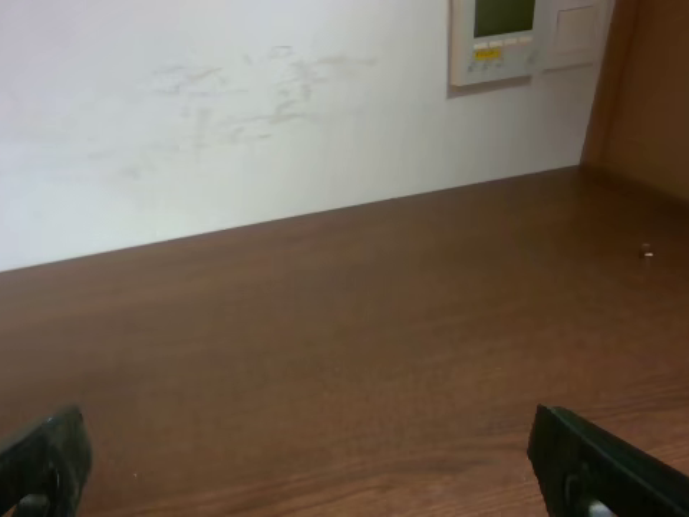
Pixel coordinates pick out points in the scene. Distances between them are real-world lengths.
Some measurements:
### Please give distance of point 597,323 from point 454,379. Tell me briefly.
approx 14.0 cm

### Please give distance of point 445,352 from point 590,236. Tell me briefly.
approx 26.5 cm

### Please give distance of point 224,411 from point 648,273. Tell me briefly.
approx 40.6 cm

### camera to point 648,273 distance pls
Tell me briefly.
The camera is 45.8 cm from point 648,273.

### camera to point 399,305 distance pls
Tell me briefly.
About 44.1 cm from the camera.

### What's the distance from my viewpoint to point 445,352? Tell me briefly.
That's 37.8 cm.

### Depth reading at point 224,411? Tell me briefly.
That's 33.7 cm.

